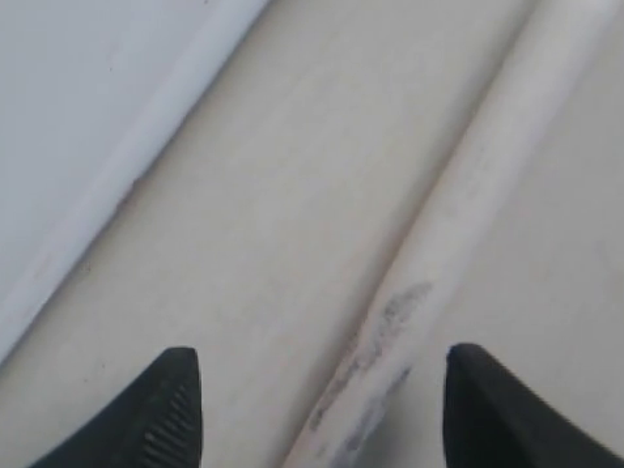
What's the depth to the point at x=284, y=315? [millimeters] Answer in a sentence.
The distance between the lens and the point at x=284, y=315 is 154 mm.
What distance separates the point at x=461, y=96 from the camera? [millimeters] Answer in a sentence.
The point at x=461, y=96 sits 138 mm from the camera.
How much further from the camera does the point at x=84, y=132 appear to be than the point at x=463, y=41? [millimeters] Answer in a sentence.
The camera's distance to the point at x=84, y=132 is greater than its distance to the point at x=463, y=41 by 21 mm.
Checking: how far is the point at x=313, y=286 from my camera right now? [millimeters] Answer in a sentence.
From where the picture was taken, the point at x=313, y=286 is about 151 mm away.
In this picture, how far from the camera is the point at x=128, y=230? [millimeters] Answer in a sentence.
From the look of it, the point at x=128, y=230 is 159 mm from the camera.
